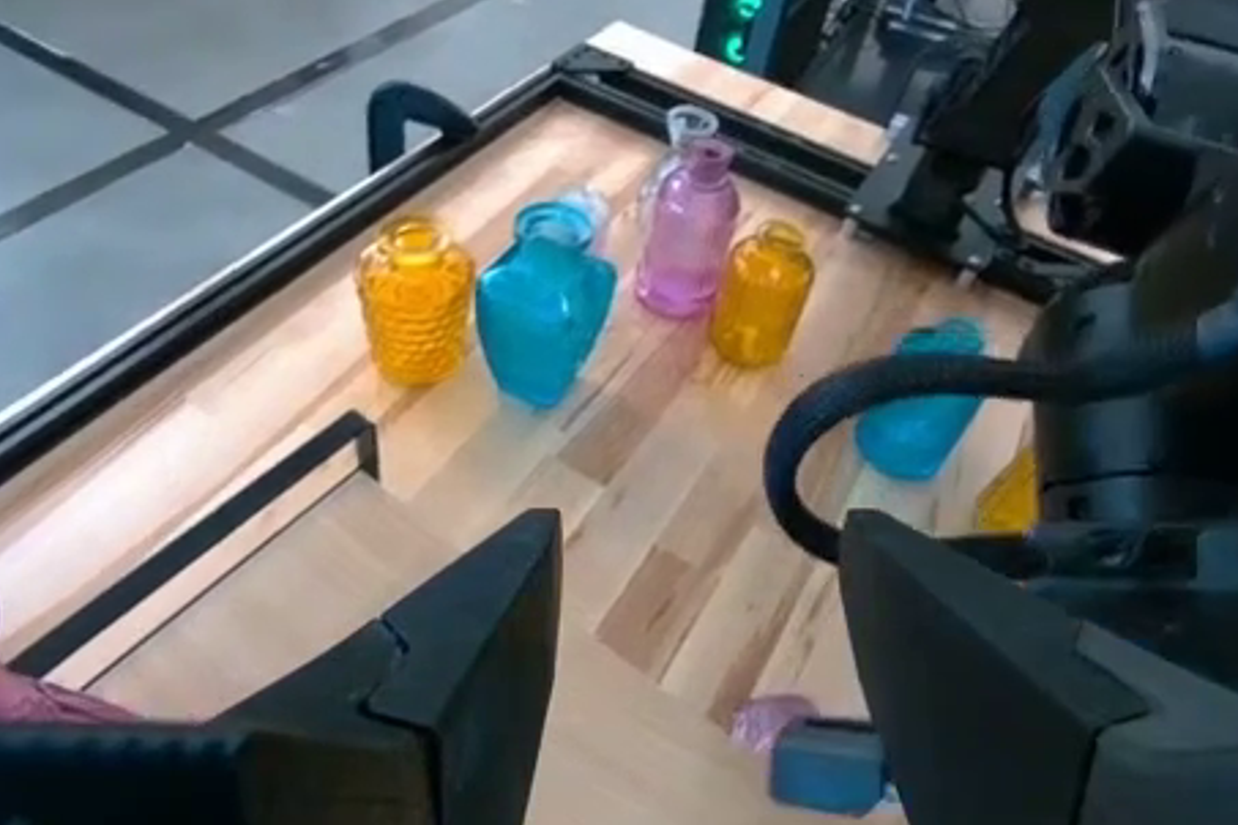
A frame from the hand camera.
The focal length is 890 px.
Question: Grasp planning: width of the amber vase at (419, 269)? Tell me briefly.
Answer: Looks like 6.5 centimeters.

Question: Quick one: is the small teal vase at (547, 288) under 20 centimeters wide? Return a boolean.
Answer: true

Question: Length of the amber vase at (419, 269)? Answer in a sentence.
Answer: I'd put the amber vase at (419, 269) at 10.6 centimeters.

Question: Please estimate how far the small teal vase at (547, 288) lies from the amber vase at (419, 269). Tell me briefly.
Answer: ~7.8 centimeters

